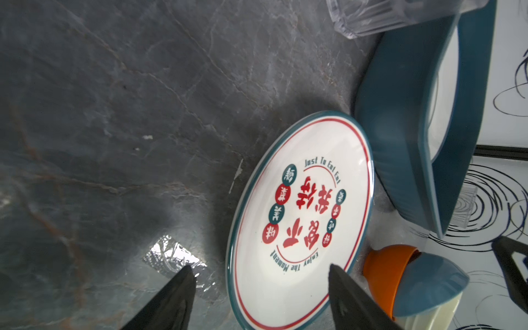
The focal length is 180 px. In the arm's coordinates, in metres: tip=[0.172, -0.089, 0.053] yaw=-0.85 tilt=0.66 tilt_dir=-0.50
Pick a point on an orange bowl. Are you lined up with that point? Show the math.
Orange bowl: at (385, 263)
Spot straight below the gripper: (234, 245)
Error right in the image ≈ 0.251 m
Error up in the image ≈ -0.130 m
Image right, in the arm's axes = (cos(yaw), sin(yaw)) = (cos(-0.85), sin(-0.85)) = (0.660, -0.751)
Image up, in the arm's axes = (-sin(yaw), cos(yaw)) = (0.751, 0.660)
Move = error right × image right + error up × image up = 0.251 × (0.660, -0.751) + (-0.130) × (0.751, 0.660) = (0.068, -0.274) m
Target = tip + move = (0.172, -0.089) + (0.068, -0.274) = (0.240, -0.363) m
Length of the move = √(0.068² + (-0.274)²) = 0.282 m
Lined up (within 0.02 m)? 0.282 ≥ 0.02, so no
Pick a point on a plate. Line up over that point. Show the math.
Plate: at (301, 219)
Spot straight below the gripper: (234, 245)
Error right in the image ≈ 0.084 m
Error up in the image ≈ -0.019 m (as if seen from straight overhead; perspective puts the point's pixel above the landing spot)
Image right, in the arm's axes = (cos(yaw), sin(yaw)) = (cos(-0.85), sin(-0.85)) = (0.660, -0.751)
Image up, in the arm's axes = (-sin(yaw), cos(yaw)) = (0.751, 0.660)
Move = error right × image right + error up × image up = 0.084 × (0.660, -0.751) + (-0.019) × (0.751, 0.660) = (0.041, -0.076) m
Target = tip + move = (0.172, -0.089) + (0.041, -0.076) = (0.213, -0.165) m
Length of the move = √(0.041² + (-0.076)²) = 0.086 m
Lined up to begin with (within 0.02 m)? 0.086 ≥ 0.02, so no
